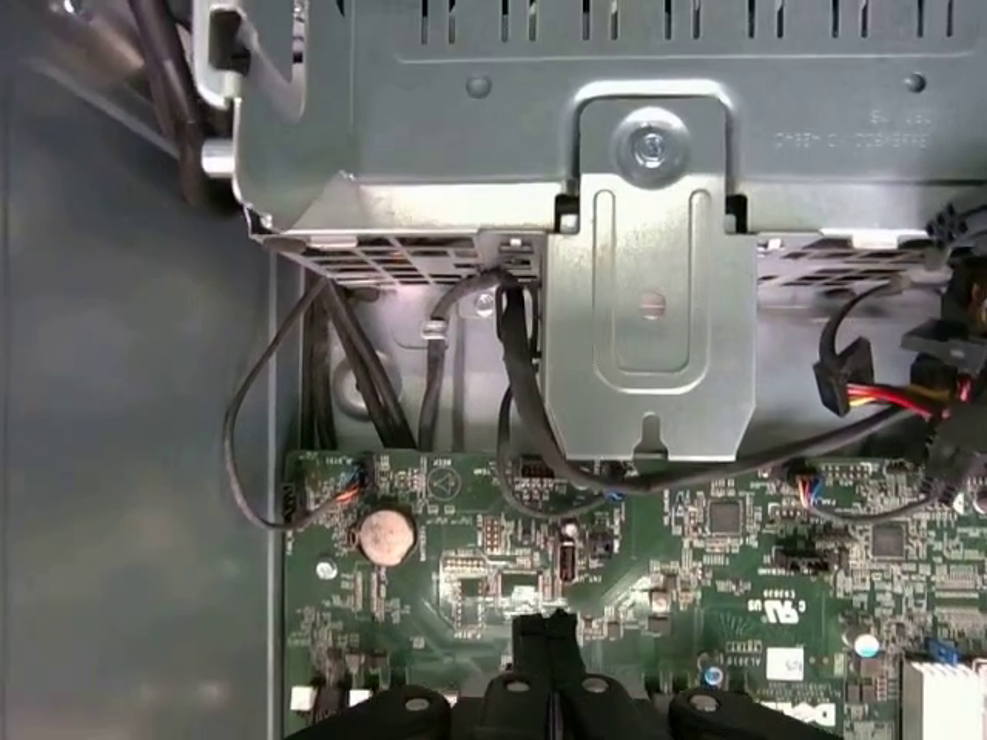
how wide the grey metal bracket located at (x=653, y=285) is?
4.8 centimeters

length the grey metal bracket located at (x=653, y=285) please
7.3 centimeters

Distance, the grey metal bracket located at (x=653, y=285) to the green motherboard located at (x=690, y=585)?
13.1 centimeters

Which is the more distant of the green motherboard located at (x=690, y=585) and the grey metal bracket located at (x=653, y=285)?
the green motherboard

